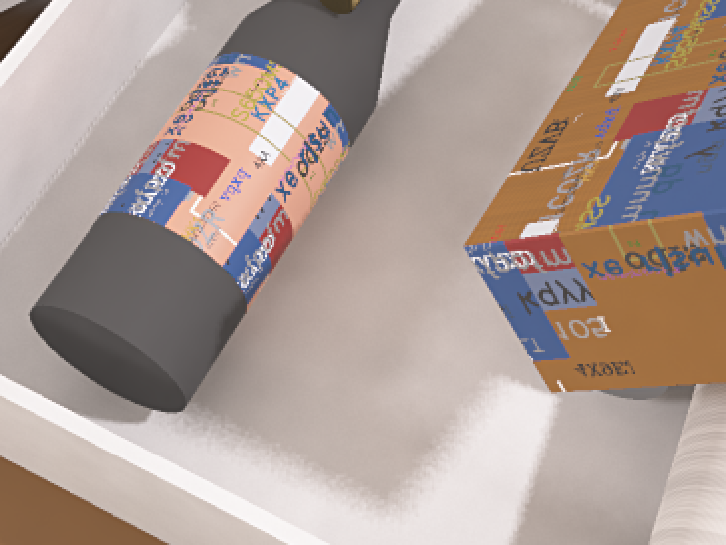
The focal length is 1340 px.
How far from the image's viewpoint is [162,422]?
476mm

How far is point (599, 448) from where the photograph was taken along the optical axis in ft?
1.57

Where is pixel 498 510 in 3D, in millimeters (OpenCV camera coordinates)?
(47, 83, 467)

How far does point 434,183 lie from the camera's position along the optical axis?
0.53 m

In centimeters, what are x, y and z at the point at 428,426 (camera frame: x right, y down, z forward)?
(2.4, 5.5, 48.0)

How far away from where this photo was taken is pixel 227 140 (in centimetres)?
46.1

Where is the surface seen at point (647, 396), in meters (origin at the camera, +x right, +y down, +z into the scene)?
(0.102, 0.044, 0.474)

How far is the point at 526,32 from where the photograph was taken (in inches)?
22.18

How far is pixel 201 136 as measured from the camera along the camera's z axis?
0.46m

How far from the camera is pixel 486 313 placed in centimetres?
50.2

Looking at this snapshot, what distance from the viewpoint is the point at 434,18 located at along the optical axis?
1.851ft

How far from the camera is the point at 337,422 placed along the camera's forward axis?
479 mm
